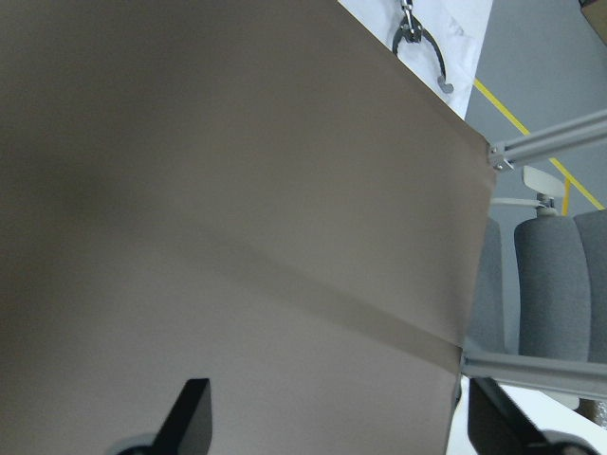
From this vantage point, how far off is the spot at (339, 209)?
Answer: 0.514 m
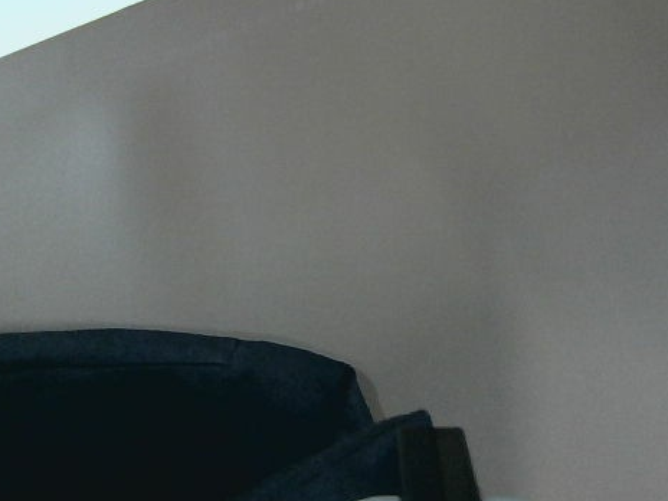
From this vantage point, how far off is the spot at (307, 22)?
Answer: 0.321 m
